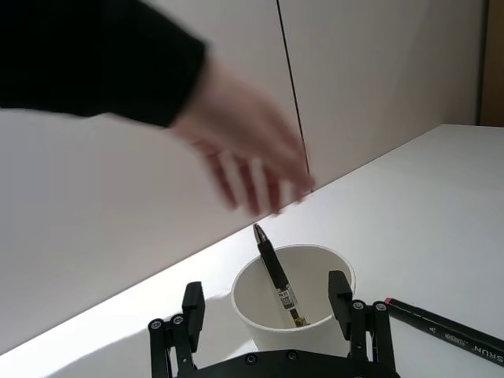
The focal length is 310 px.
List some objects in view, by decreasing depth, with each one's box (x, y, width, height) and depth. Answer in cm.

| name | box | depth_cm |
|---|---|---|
| black pen | [385, 298, 119, 69] | 24.7 |
| white cup | [232, 245, 123, 112] | 23.0 |

